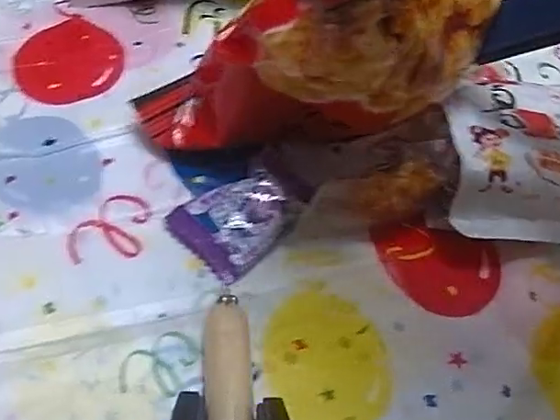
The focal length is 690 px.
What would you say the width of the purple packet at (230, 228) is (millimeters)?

34

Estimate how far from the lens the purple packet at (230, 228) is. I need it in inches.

7.8

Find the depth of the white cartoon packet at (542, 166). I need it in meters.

0.193

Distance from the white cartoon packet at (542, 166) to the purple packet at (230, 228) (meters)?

0.097

